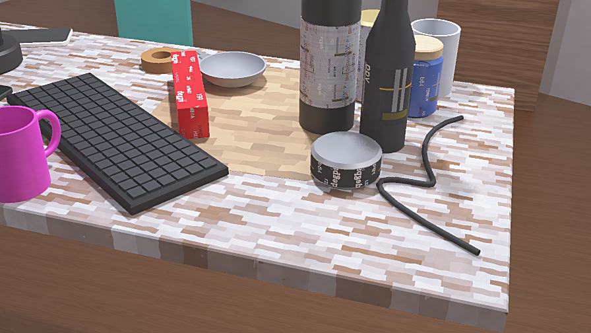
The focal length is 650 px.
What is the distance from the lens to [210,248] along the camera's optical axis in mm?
665

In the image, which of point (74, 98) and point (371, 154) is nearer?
point (371, 154)

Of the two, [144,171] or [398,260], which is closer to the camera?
[398,260]

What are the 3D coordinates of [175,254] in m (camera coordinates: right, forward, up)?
(-0.126, 0.681, -0.091)

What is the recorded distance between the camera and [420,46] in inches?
34.30

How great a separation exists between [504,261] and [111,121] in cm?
52.0

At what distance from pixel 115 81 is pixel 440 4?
205.3 centimetres

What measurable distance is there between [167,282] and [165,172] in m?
1.23

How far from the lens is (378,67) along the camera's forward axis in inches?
30.43

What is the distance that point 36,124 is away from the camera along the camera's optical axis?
0.72 meters

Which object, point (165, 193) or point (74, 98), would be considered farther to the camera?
point (74, 98)

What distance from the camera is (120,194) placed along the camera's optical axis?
2.359ft

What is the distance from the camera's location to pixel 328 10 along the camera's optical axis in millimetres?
779

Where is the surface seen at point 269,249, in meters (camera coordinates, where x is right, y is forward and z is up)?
(-0.027, 0.664, -0.084)

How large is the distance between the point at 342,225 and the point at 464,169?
0.20 meters

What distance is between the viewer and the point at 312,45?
0.81m

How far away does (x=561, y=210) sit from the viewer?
2.25 metres
